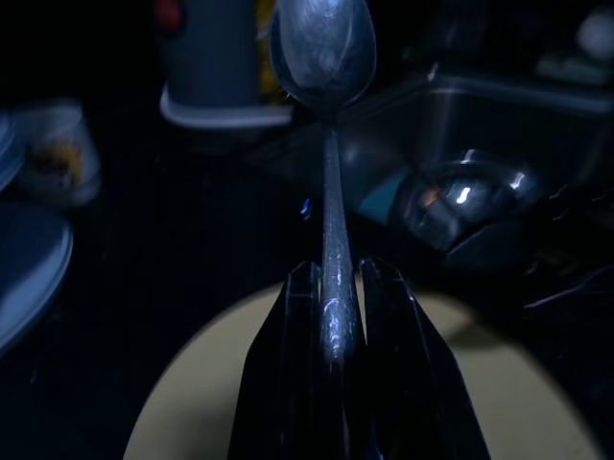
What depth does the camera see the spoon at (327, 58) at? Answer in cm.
About 16.7 cm.

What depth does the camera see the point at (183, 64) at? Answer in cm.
About 41.2 cm.

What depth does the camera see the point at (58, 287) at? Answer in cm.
About 28.6 cm.

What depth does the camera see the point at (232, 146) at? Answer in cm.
About 46.7 cm.

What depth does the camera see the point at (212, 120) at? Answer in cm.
About 43.1 cm.

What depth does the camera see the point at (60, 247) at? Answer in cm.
About 30.7 cm.

